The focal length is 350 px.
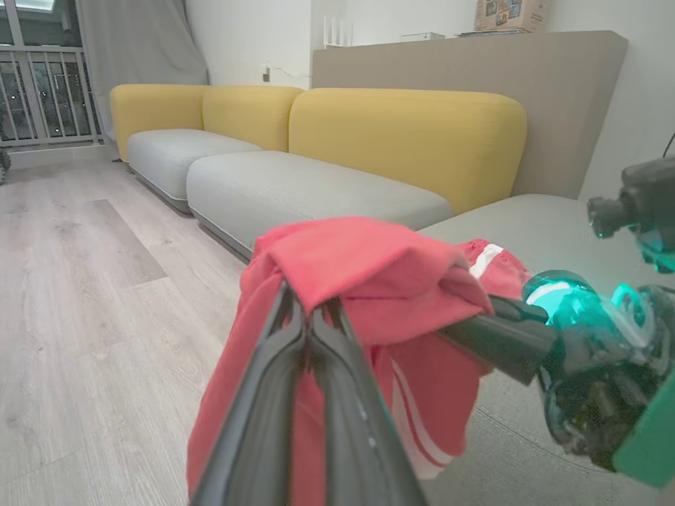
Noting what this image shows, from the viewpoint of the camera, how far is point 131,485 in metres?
0.609

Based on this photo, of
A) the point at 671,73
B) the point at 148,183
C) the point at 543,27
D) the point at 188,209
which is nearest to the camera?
the point at 671,73

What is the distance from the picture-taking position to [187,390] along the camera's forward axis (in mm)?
813

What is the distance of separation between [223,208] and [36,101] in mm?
2780

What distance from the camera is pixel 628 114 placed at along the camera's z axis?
4.168 feet

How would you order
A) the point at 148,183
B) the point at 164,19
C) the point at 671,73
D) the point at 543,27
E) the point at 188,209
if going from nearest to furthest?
the point at 671,73 < the point at 543,27 < the point at 188,209 < the point at 148,183 < the point at 164,19

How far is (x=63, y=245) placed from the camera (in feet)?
4.727

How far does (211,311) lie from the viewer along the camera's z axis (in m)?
1.096

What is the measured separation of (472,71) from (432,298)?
1.539m

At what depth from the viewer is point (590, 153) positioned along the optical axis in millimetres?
1342

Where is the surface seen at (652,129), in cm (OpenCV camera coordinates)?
(113.0, -44.2, 123.0)

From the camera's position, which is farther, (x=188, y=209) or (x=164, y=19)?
(x=164, y=19)

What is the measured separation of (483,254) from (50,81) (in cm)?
382.5

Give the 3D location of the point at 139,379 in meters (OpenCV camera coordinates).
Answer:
(-0.492, 0.316, 0.828)

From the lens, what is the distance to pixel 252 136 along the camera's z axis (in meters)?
2.160

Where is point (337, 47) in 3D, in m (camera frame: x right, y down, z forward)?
(-0.003, -1.282, 2.087)

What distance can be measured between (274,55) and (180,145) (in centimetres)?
102.3

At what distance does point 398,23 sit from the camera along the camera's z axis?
6.204ft

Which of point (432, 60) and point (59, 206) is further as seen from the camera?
point (59, 206)

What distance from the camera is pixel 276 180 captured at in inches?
48.51

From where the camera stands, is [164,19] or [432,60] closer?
[432,60]

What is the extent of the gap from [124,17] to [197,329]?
3144mm

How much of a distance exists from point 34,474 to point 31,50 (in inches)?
138.37
